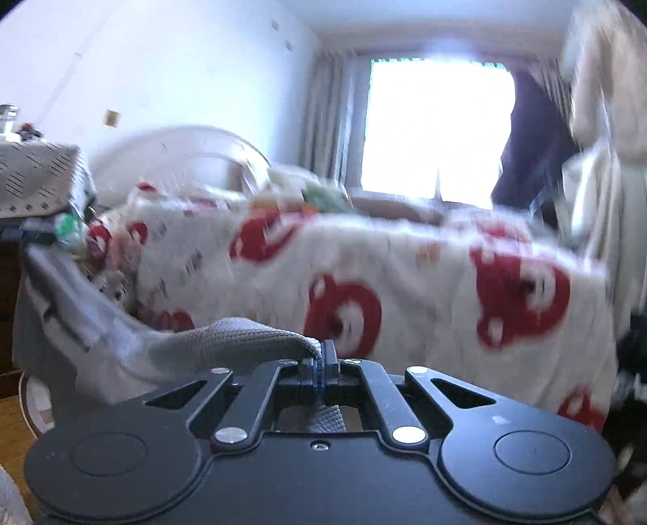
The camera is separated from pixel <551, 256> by 19.0 inches.
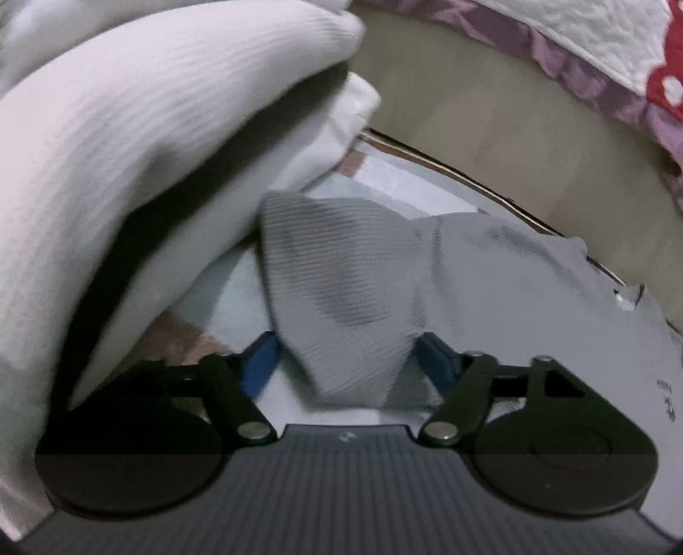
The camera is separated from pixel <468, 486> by 1.8 inches.
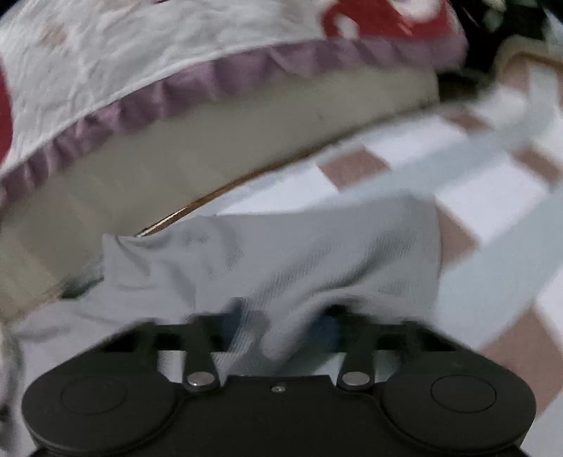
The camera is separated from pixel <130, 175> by 12.1 inches.
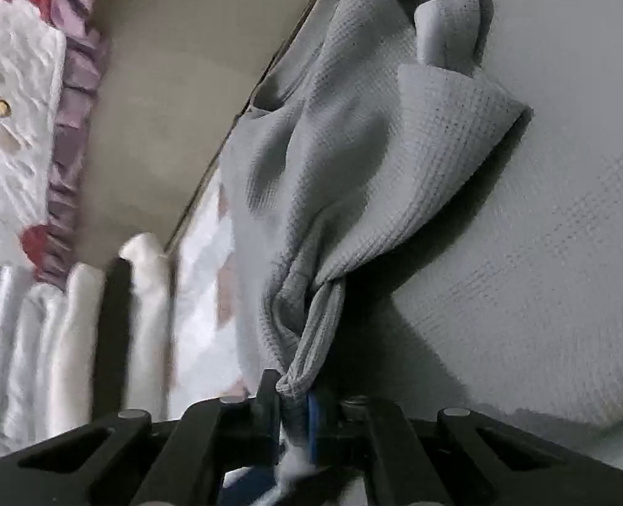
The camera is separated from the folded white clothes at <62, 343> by 19.6 inches.
